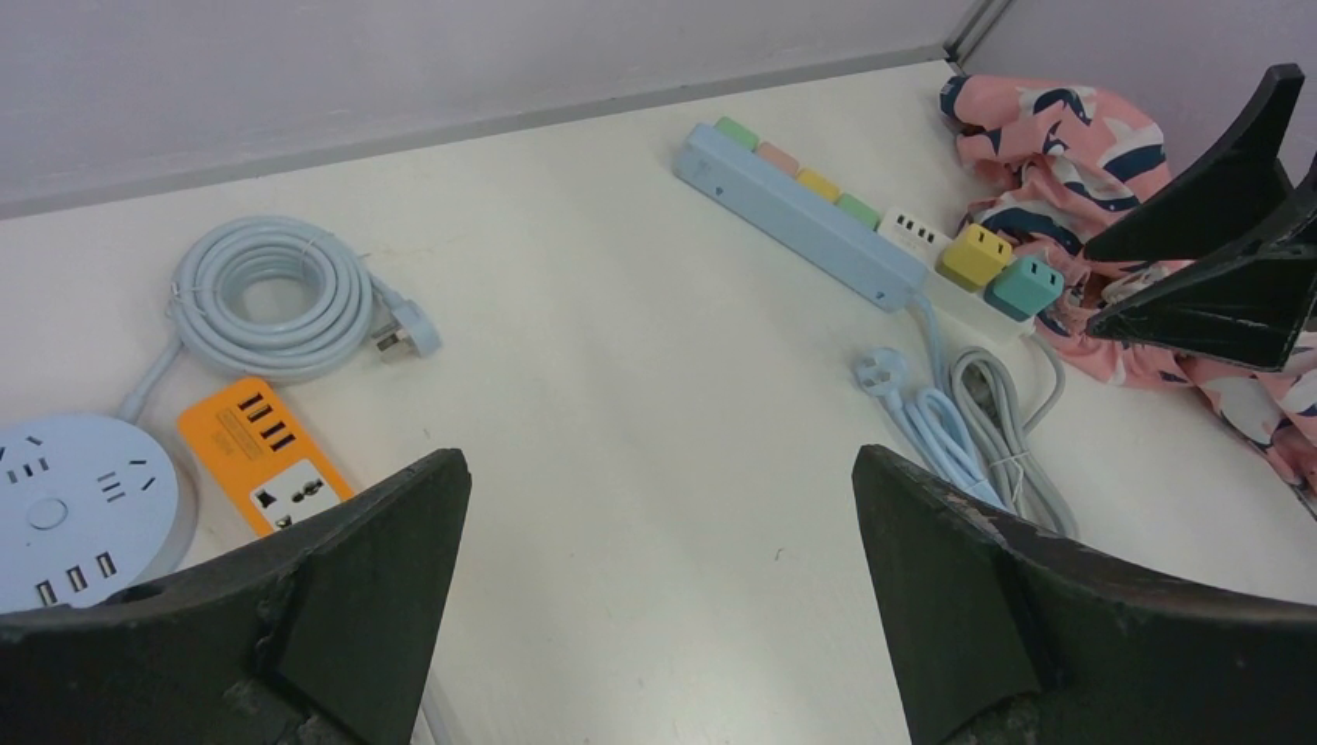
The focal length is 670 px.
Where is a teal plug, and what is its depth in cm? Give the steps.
Position in the image: (1022, 291)
Endpoints: (1001, 312), (1048, 266)
Span in pixels = sqrt((1048 - 1001)**2 + (312 - 266)**2) = 66 px
Real span ~ 5.1 cm
Depth = focal length * real span / span in pixels = 670 * 5.1 / 66 = 51.8 cm
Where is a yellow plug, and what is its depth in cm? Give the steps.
Position in the image: (976, 256)
Endpoints: (954, 282), (995, 235)
Span in pixels = sqrt((995 - 954)**2 + (282 - 235)**2) = 62 px
Real span ~ 4.8 cm
Depth = focal length * real span / span in pixels = 670 * 4.8 / 62 = 51.9 cm
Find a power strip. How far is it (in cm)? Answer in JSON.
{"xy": [267, 464], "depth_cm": 36.1}
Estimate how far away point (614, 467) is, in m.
0.448
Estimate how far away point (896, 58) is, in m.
0.769
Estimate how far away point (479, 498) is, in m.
0.415
